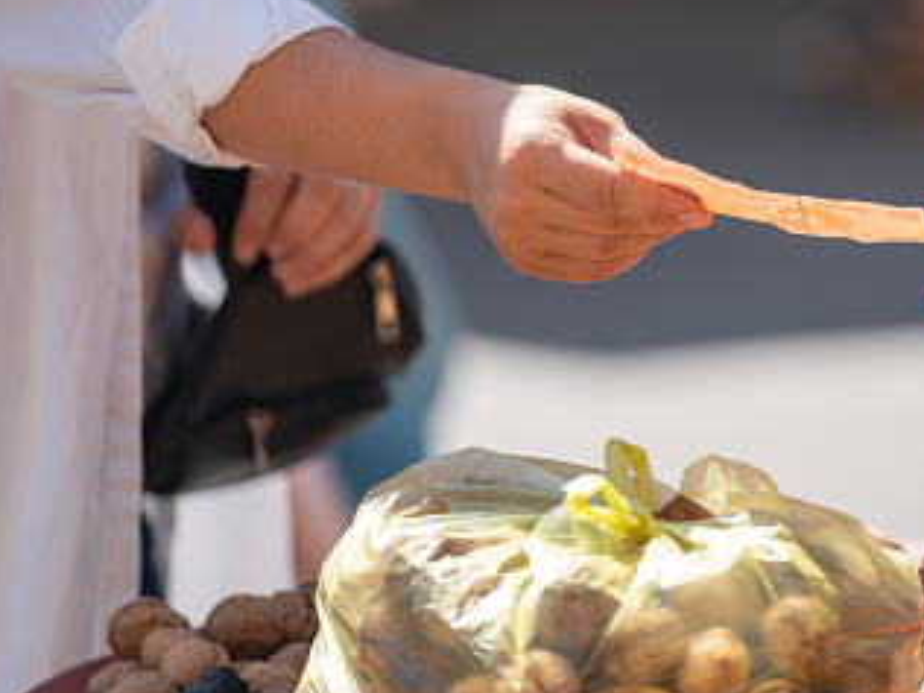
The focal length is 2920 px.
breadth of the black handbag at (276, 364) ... 20 centimeters
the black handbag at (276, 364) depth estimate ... 167 centimeters
